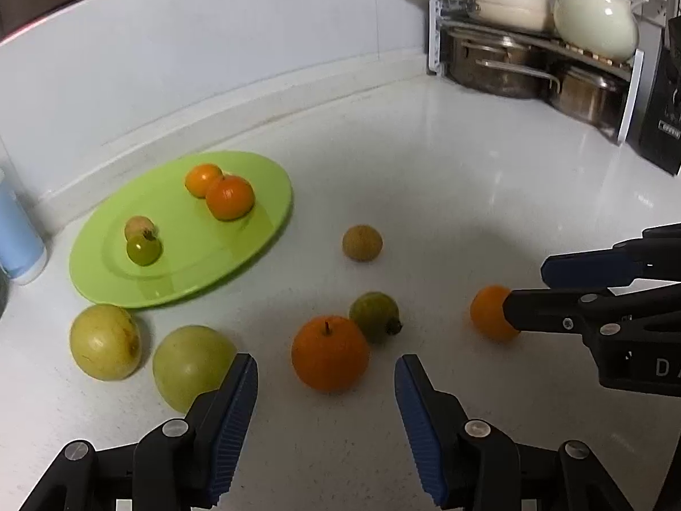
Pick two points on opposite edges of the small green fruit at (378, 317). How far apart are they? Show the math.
Real size: about 2.9 cm
Opposite edges: (361, 295), (392, 335)
Size in the image = sqrt((392 - 361)^2 + (335 - 295)^2) = 51 px
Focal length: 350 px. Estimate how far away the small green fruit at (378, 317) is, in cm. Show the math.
Distance = focal length * real size / size in the image = 350 * 2.9 / 51 = 19.9 cm
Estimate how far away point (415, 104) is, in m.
0.485
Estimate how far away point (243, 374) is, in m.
0.104
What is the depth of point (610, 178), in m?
0.324
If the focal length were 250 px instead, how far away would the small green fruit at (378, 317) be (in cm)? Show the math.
Distance = focal length * real size / size in the image = 250 * 2.9 / 51 = 14.2 cm
